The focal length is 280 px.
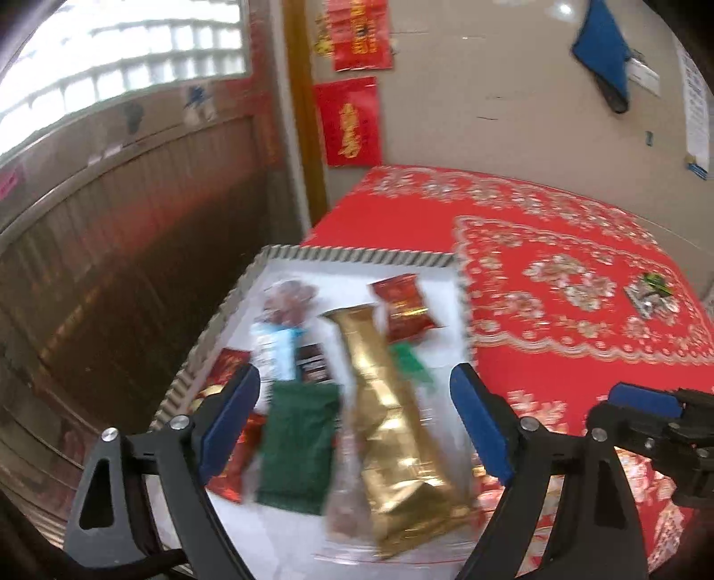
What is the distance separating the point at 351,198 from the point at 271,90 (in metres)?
0.372

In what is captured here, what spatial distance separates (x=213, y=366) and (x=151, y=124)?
373mm

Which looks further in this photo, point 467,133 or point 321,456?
point 467,133

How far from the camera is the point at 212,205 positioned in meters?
0.459

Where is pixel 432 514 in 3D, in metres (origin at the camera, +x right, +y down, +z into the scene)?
(0.037, 0.101, 0.092)

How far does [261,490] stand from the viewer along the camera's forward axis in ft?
0.477

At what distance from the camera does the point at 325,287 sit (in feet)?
1.001

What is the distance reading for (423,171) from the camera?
636 mm

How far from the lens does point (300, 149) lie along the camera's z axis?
655 millimetres

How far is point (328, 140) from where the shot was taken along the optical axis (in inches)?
27.80

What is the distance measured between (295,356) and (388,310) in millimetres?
92

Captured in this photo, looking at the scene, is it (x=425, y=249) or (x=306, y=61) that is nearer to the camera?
(x=425, y=249)

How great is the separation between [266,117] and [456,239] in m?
0.521

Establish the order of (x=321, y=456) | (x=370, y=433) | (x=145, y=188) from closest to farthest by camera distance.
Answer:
1. (x=370, y=433)
2. (x=321, y=456)
3. (x=145, y=188)

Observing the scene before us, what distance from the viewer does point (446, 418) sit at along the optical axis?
0.184m

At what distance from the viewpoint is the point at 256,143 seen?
53.4 centimetres

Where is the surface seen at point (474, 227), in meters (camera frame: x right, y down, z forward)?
(0.193, -0.106, 0.399)
